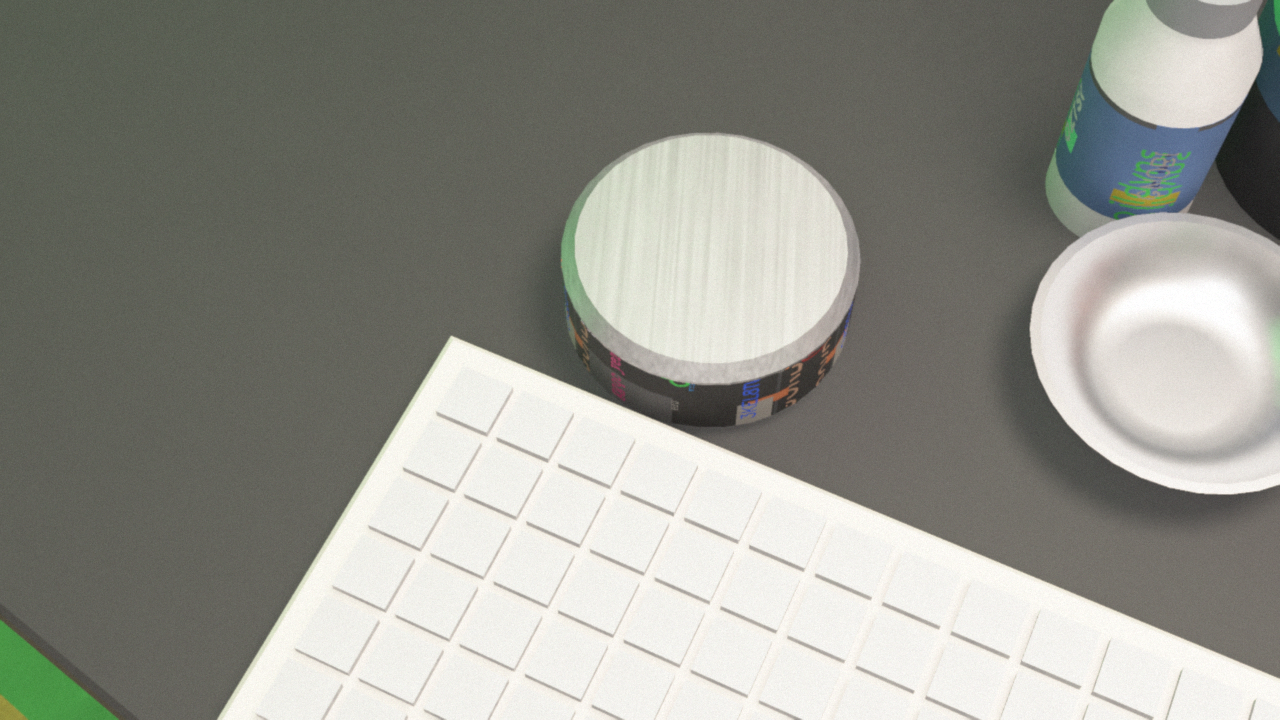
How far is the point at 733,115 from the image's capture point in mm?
525

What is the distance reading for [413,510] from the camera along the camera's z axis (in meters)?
0.438

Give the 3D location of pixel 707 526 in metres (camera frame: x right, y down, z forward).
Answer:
(0.018, 0.045, 0.435)

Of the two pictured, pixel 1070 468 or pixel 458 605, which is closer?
pixel 458 605

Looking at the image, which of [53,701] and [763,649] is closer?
[763,649]

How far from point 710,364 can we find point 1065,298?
0.112 m

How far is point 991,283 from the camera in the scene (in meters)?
0.493

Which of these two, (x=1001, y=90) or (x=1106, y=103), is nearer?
(x=1106, y=103)

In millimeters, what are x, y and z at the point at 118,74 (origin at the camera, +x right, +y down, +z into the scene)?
(-171, -94, 534)

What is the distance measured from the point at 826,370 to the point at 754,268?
0.039 meters

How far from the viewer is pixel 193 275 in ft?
1.626

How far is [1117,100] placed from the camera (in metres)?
0.449

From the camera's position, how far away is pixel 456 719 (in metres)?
0.410

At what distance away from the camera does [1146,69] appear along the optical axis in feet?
1.431

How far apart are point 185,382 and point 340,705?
0.117 m

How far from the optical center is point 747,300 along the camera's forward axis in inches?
17.69

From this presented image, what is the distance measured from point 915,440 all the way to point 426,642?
151mm
